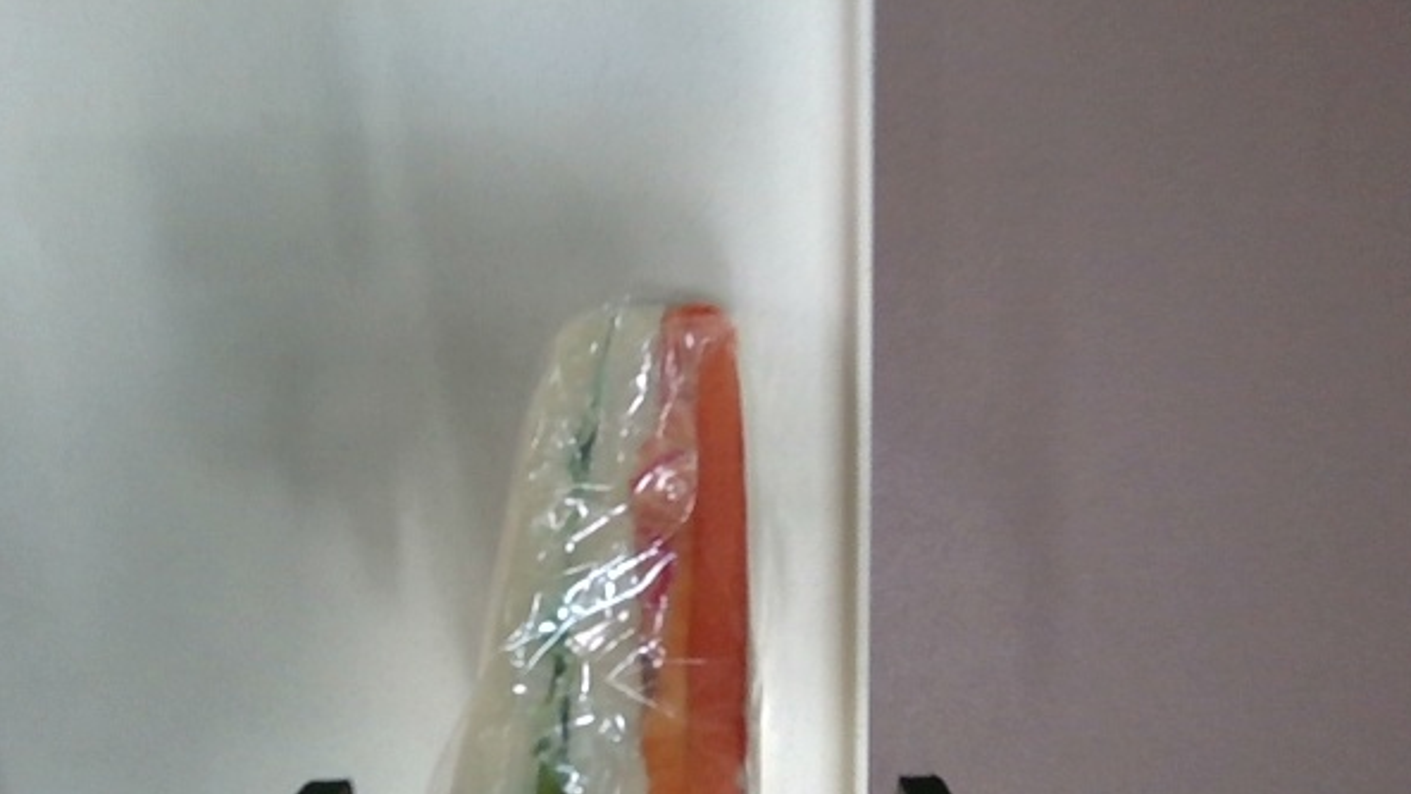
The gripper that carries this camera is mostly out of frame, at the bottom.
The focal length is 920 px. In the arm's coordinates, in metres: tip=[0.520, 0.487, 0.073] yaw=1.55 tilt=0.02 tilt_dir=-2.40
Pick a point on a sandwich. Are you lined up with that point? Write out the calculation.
Sandwich: at (620, 671)
Where the gripper would land: (634, 786)
Error right in the picture ≈ -0.002 m
Error up in the picture ≈ 0.017 m
Picture right, in the arm's axes = (cos(yaw), sin(yaw)) = (cos(1.55), sin(1.55)) = (0.021, 1.000)
Picture up, in the arm's axes = (-sin(yaw), cos(yaw)) = (-1.000, 0.021)
Move = error right × picture right + error up × picture up = -0.002 × (0.021, 1.000) + 0.017 × (-1.000, 0.021) = (-0.017, -0.002) m
New position = tip + move = (0.520, 0.487) + (-0.017, -0.002) = (0.503, 0.485) m
Distance to move = √((-0.017)² + (-0.002)²) = 0.017 m
Lined up (within 0.02 m)? 0.017 < 0.02, so yes
